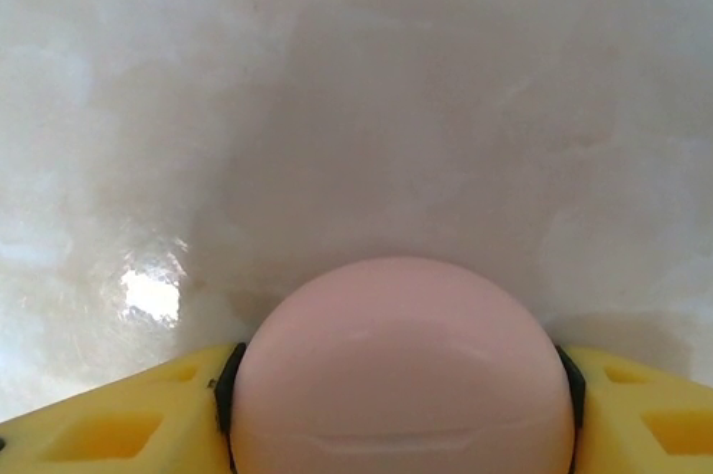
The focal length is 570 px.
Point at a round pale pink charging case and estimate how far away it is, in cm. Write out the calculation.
Pixel: (397, 381)
Opposite edges: (236, 380), (567, 380)
Span in the image = 567 - 236 = 331 px
Actual span ≈ 4.7 cm
Depth = focal length * actual span / span in the image = 570 * 4.7 / 331 = 8.1 cm
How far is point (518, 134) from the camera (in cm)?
8.3
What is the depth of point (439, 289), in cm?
8.0
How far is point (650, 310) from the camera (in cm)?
9.0
